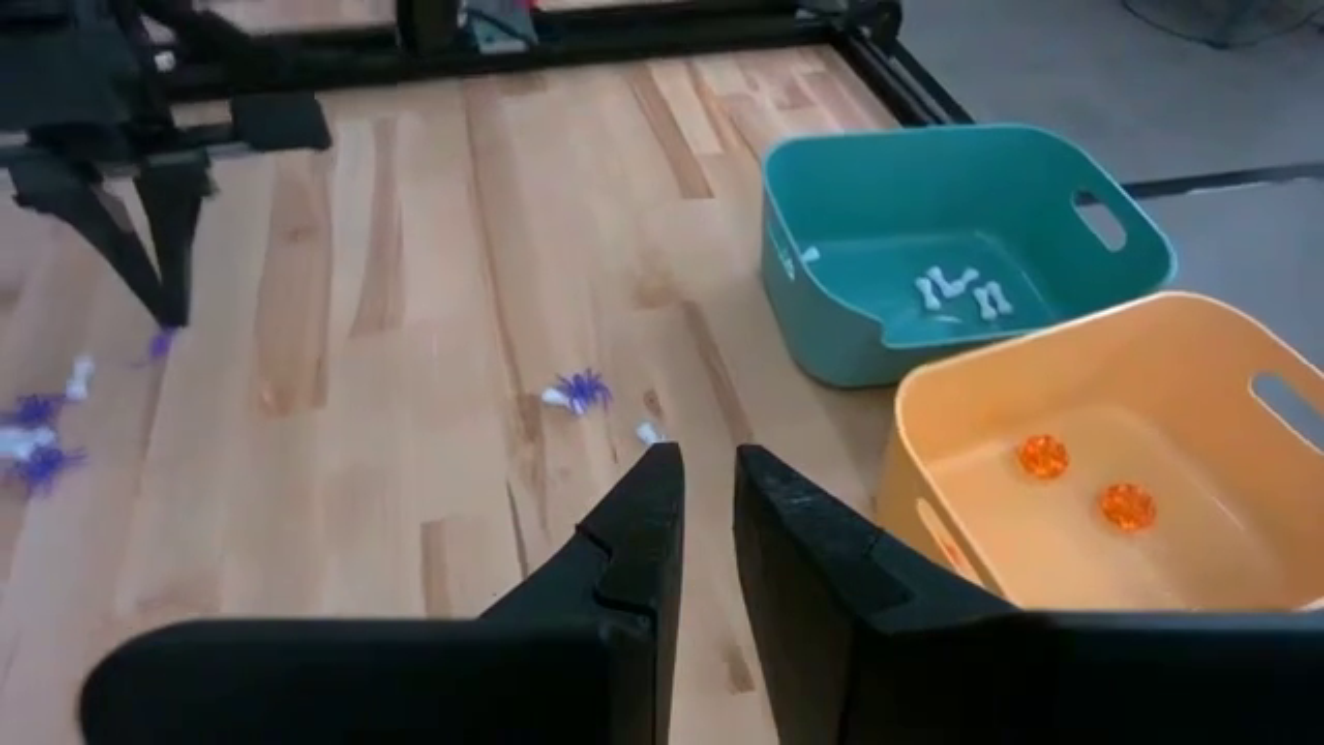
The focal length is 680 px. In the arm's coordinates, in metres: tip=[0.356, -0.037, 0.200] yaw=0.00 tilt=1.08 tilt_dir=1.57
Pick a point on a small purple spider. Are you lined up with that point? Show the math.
Small purple spider: at (582, 385)
Going straight down, the gripper lands: below the image
Offset right in the image ≈ -0.050 m
Offset up in the image ≈ 0.184 m
Image right, in the arm's axes = (cos(yaw), sin(yaw)) = (cos(0.00), sin(0.00)) = (1.000, 0.000)
Image up, in the arm's axes = (-sin(yaw), cos(yaw)) = (0.000, 1.000)
Move = offset right × image right + offset up × image up = -0.050 × (1.000, 0.000) + 0.184 × (0.000, 1.000) = (-0.050, 0.184) m
New position = tip + move = (0.356, -0.037) + (-0.050, 0.184) = (0.306, 0.147) m
Distance to move = √((-0.050)² + 0.184²) = 0.191 m
Lined up (within 0.02 m)? 0.191 ≥ 0.02, so no
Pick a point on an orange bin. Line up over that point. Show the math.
Orange bin: at (1142, 381)
Going straight down, the gripper lands: below the image
Offset right in the image ≈ 0.253 m
Offset up in the image ≈ 0.175 m
Image right, in the arm's axes = (cos(yaw), sin(yaw)) = (cos(0.00), sin(0.00)) = (1.000, 0.000)
Image up, in the arm's axes = (-sin(yaw), cos(yaw)) = (0.000, 1.000)
Move = offset right × image right + offset up × image up = 0.253 × (1.000, 0.000) + 0.175 × (0.000, 1.000) = (0.253, 0.175) m
New position = tip + move = (0.356, -0.037) + (0.253, 0.175) = (0.609, 0.138) m
Distance to move = √(0.253² + 0.175²) = 0.308 m
Lined up before moving (within 0.02 m)? 0.308 ≥ 0.02, so no
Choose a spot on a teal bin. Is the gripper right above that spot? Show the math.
Teal bin: at (894, 205)
Going straight down, the gripper lands: below the image
Offset right in the image ≈ 0.147 m
Offset up in the image ≈ 0.316 m
Image right, in the arm's axes = (cos(yaw), sin(yaw)) = (cos(0.00), sin(0.00)) = (1.000, 0.000)
Image up, in the arm's axes = (-sin(yaw), cos(yaw)) = (0.000, 1.000)
Move = offset right × image right + offset up × image up = 0.147 × (1.000, 0.000) + 0.316 × (0.000, 1.000) = (0.147, 0.316) m
New position = tip + move = (0.356, -0.037) + (0.147, 0.316) = (0.503, 0.279) m
Distance to move = √(0.147² + 0.316²) = 0.349 m
Lined up (within 0.02 m)? 0.349 ≥ 0.02, so no
